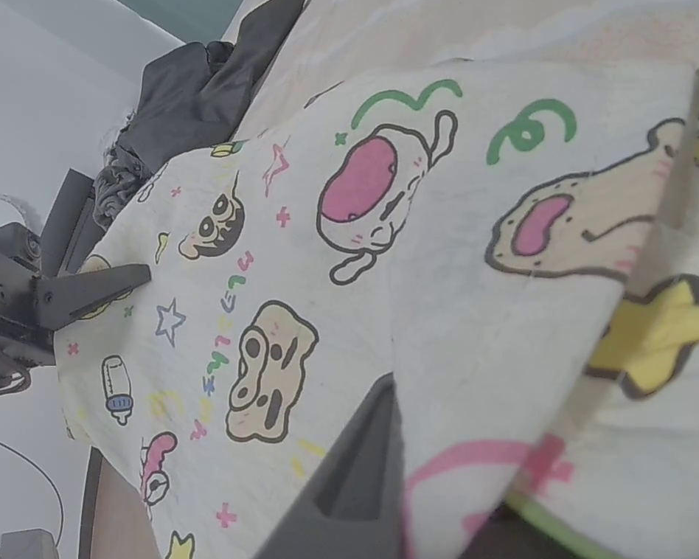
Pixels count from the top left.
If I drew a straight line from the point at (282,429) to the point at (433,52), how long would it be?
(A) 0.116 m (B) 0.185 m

B

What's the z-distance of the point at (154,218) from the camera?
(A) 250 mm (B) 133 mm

A

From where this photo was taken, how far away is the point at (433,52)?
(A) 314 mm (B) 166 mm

B

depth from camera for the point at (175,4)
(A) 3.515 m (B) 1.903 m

B

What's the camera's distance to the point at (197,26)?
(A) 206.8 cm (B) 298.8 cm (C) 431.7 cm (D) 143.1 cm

A

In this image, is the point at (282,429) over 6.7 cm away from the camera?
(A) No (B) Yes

B

